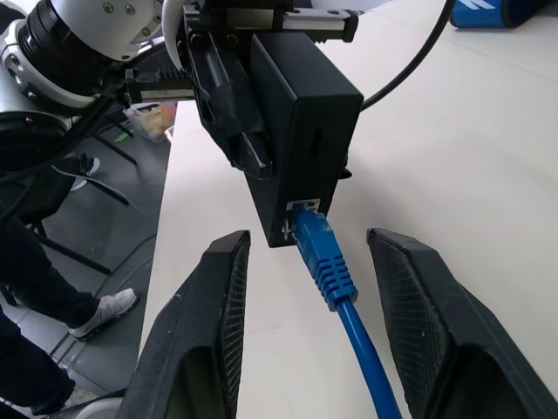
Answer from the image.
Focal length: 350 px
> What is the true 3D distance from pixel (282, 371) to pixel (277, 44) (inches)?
6.3in or so.
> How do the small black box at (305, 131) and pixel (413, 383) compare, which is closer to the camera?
Pixel (413, 383) sits closer.
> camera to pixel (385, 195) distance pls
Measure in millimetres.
259mm, roughly.
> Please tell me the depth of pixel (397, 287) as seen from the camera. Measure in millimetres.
I'd estimate 78mm.
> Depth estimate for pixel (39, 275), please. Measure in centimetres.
95.6cm from the camera.
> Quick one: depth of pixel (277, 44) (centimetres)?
Estimated at 11.0cm.
